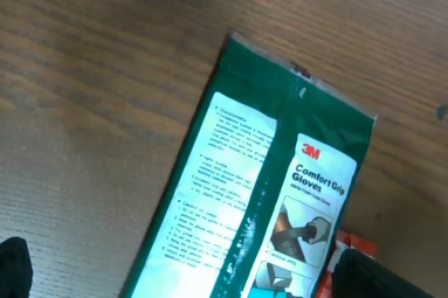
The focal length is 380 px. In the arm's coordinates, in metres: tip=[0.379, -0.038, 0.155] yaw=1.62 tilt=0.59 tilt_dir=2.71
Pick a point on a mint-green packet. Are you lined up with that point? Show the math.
Mint-green packet: at (227, 272)
Going straight down, the gripper lands at: (105, 199)
Offset right in the picture ≈ 0.080 m
Offset up in the picture ≈ -0.049 m
Picture right, in the arm's axes = (cos(yaw), sin(yaw)) = (cos(1.62), sin(1.62)) = (-0.049, 0.999)
Picture up, in the arm's axes = (-sin(yaw), cos(yaw)) = (-0.999, -0.049)
Move = offset right * picture right + offset up * picture up = 0.080 * (-0.049, 0.999) + (-0.049) * (-0.999, -0.049) = (0.045, 0.082) m
Target = tip + move = (0.379, -0.038) + (0.045, 0.082) = (0.424, 0.044) m
Length of the move = sqrt(0.045^2 + 0.082^2) = 0.094 m
Lined up (within 0.02 m)? 0.094 >= 0.02, so no
